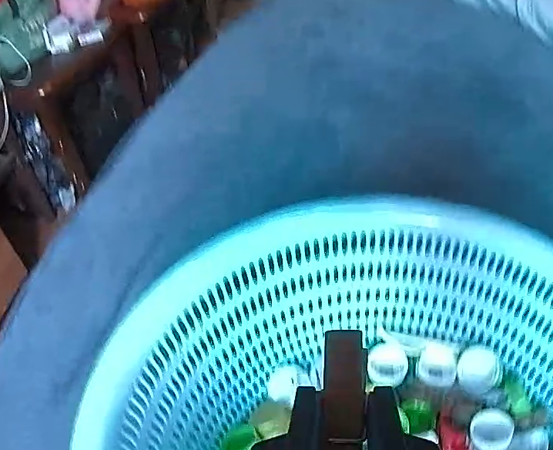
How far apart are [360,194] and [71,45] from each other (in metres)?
1.050

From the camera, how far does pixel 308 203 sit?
489mm

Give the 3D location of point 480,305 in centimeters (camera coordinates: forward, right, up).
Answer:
(32.1, 15.0, -5.8)

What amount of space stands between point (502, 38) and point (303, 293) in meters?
0.761

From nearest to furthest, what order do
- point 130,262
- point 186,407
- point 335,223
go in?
point 186,407
point 335,223
point 130,262

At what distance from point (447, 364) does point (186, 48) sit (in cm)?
158.6

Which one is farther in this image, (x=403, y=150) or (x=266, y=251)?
(x=403, y=150)

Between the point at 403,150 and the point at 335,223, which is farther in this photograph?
the point at 403,150

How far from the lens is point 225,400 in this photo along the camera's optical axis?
1.033ft

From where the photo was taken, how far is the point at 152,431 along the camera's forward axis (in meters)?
0.250

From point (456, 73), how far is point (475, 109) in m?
0.111

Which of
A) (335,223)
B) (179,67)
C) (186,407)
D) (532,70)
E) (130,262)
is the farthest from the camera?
(179,67)

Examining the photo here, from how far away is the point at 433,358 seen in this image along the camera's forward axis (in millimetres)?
330

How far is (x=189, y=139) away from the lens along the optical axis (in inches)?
23.06

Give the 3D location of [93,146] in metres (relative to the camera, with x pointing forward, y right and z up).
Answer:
(1.294, -0.535, 0.234)

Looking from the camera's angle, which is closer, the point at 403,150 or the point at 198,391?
the point at 198,391

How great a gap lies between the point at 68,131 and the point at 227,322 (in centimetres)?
105.9

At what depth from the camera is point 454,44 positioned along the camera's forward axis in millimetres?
774

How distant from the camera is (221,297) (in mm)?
302

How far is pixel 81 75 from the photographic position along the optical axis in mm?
1132

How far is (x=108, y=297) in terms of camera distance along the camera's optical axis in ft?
1.387

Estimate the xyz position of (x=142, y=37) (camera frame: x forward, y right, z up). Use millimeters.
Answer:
(1364, -432, 591)

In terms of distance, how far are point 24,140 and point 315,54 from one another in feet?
2.633
